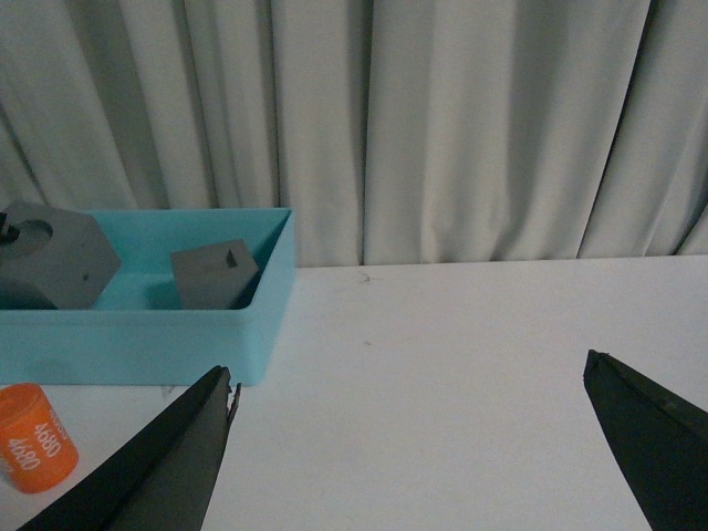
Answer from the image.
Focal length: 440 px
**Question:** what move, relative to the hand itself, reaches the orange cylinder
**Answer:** left 255 millimetres / down 222 millimetres / forward 147 millimetres

